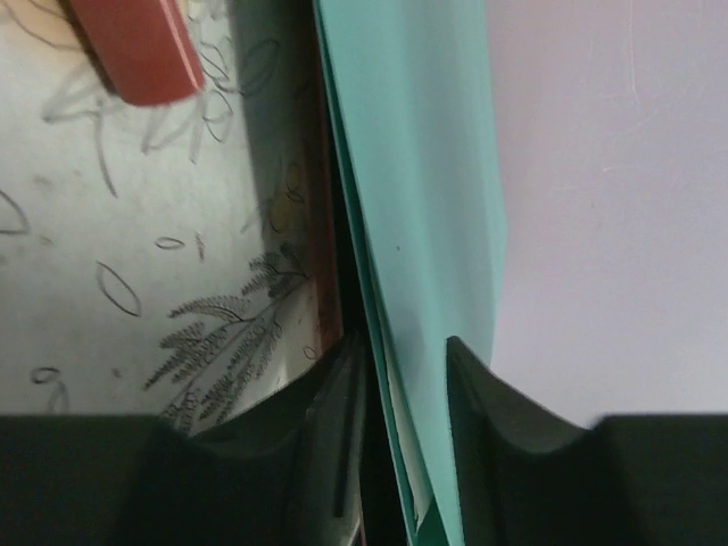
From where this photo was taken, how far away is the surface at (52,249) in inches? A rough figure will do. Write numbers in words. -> Three inches.
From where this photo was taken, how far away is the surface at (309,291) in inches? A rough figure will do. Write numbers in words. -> Six inches.
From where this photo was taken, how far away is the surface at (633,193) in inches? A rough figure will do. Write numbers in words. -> Eighteen inches.
